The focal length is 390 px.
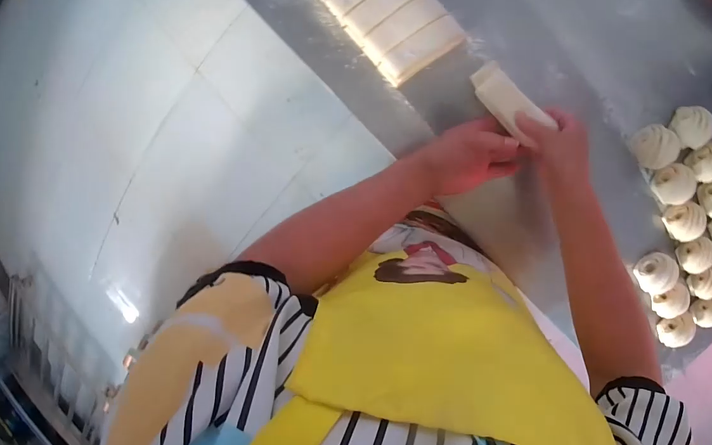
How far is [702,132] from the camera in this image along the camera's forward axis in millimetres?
369

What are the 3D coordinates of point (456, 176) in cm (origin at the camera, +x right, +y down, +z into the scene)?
(11.0, -5.1, 42.0)

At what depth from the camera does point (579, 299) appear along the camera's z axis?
0.347m

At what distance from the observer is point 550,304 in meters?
0.544

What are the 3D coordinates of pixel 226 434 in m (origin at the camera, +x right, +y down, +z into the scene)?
(-0.069, 0.098, 0.160)

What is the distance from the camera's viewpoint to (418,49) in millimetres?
443

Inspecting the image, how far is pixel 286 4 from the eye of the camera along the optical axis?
48.9 cm

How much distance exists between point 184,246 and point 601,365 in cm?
164.9

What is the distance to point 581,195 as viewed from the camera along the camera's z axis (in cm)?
34.4

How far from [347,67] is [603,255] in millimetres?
392

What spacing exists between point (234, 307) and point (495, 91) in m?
0.363

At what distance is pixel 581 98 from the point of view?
0.443 metres

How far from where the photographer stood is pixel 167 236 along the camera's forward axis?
156.3 centimetres

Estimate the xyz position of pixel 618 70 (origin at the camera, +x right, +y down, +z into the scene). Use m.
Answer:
(0.352, -0.220, 0.423)

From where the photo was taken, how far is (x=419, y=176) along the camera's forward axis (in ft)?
1.321
